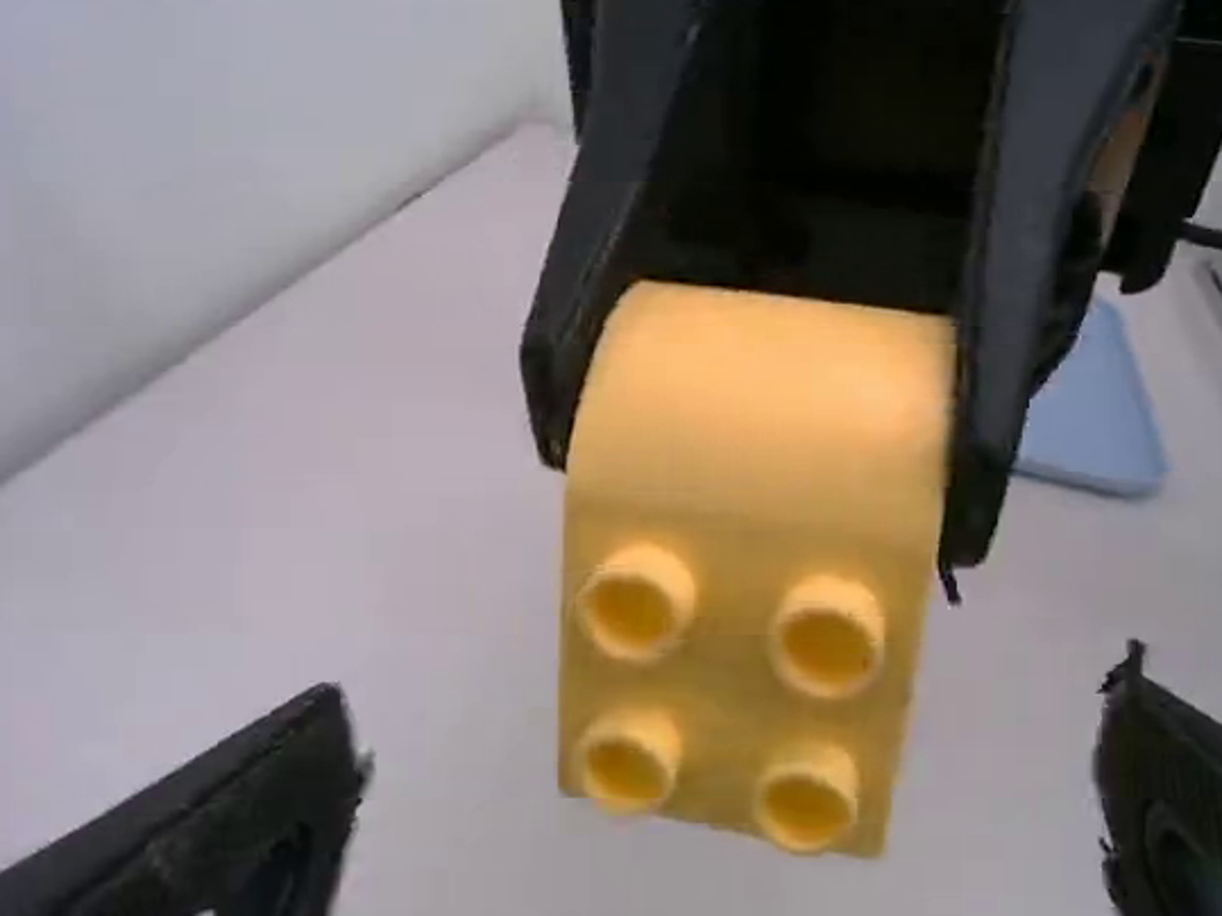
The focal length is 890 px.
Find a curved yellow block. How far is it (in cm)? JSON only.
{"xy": [760, 425], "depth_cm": 7.6}
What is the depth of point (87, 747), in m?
0.311
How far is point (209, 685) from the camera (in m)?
0.337
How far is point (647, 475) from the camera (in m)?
0.076
